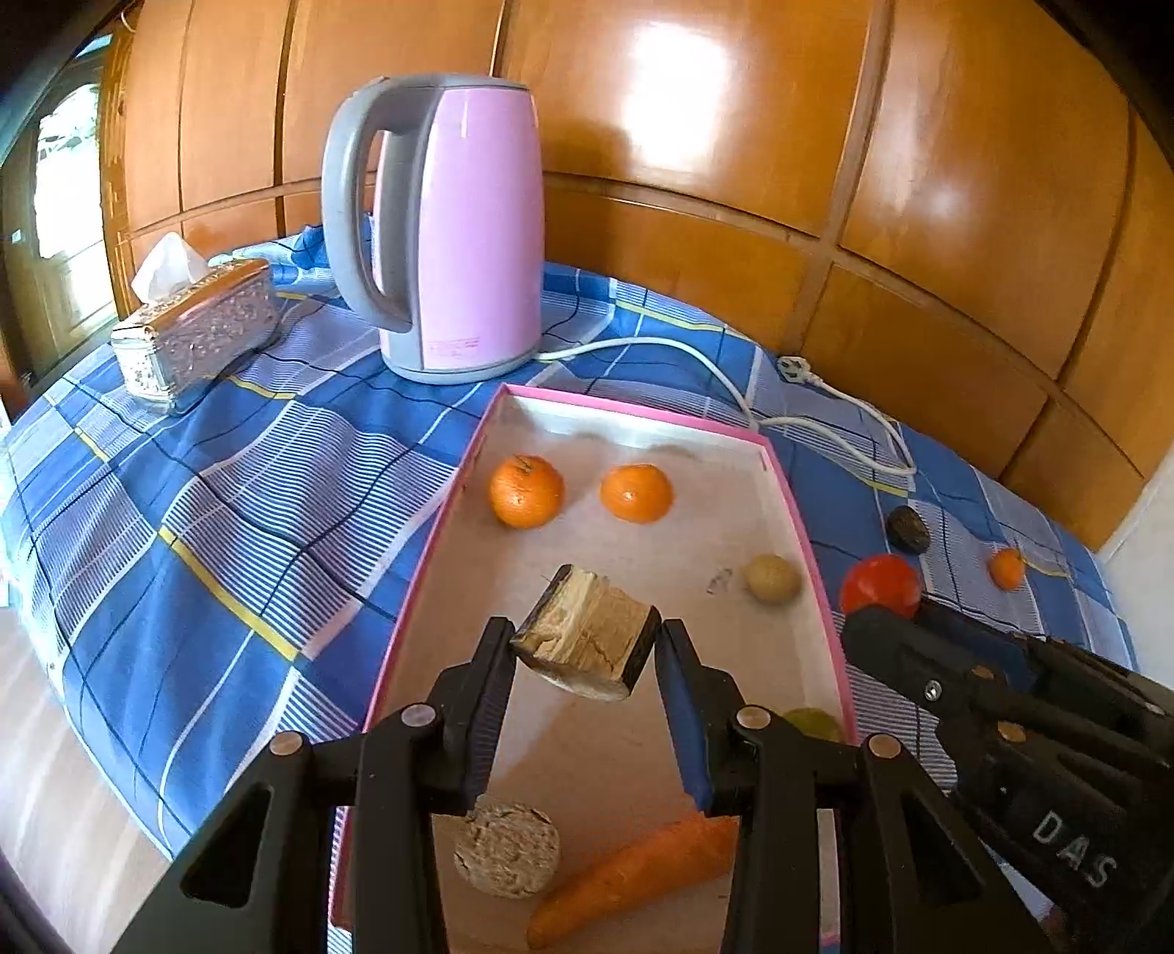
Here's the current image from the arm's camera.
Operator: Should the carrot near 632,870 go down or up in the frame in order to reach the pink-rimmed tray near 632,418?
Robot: Up
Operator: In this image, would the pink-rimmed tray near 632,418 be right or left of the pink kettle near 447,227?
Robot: Right
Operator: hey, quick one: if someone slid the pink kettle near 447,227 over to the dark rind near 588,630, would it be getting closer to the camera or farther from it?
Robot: Closer
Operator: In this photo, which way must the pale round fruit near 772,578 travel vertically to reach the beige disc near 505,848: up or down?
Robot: Down
